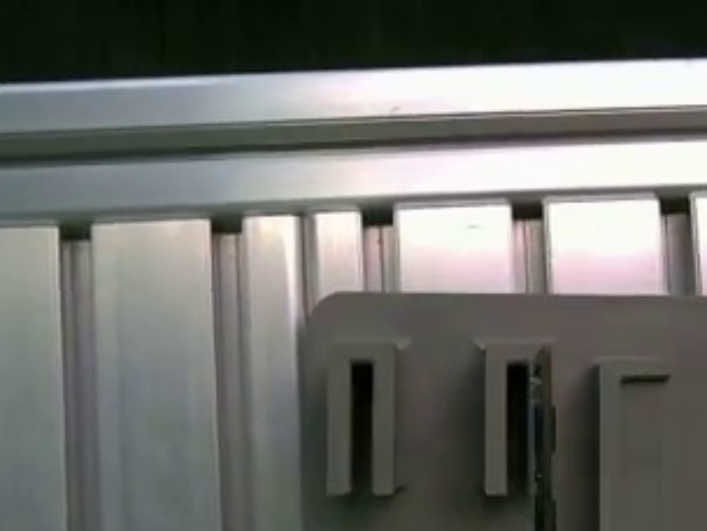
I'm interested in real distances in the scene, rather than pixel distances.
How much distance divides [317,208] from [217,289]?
34mm

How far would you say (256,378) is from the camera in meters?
0.244

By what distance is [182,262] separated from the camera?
0.251 metres

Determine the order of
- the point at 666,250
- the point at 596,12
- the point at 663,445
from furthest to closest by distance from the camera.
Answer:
the point at 596,12 → the point at 666,250 → the point at 663,445

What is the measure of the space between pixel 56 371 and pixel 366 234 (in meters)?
0.088

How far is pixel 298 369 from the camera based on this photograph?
0.243 meters

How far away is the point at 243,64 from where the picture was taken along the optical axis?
1125 millimetres

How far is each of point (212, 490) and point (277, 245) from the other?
0.066 m

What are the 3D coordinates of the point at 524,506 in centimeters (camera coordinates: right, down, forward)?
(4.3, 6.1, 22.5)

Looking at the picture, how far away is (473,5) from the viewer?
3.645 ft

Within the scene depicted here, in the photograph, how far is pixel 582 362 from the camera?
23.0cm

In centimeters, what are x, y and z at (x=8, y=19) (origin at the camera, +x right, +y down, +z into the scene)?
(-39.3, -27.9, 116.6)

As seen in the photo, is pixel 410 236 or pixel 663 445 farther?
pixel 410 236

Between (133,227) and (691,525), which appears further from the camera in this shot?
(133,227)

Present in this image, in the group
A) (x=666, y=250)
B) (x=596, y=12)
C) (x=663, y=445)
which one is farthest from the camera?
(x=596, y=12)

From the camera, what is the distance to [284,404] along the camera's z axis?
0.241 meters

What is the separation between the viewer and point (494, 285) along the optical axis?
0.789ft

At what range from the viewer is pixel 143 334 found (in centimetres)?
24.8

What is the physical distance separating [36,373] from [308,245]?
77 mm

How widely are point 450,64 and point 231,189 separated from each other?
0.888m

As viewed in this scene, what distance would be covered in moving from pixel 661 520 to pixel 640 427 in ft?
0.077

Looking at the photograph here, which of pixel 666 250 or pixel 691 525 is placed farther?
pixel 666 250

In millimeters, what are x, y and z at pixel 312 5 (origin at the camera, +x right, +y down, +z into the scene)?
(-43, -298, 1130)
